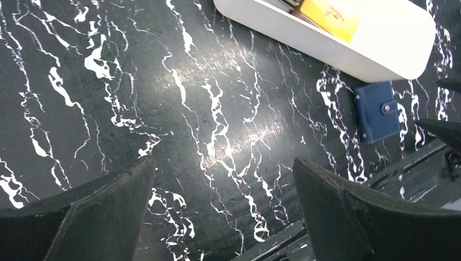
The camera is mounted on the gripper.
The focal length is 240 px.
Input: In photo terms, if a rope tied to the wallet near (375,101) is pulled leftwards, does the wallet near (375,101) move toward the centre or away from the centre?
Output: toward the centre
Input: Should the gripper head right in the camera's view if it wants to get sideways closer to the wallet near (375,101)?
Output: yes
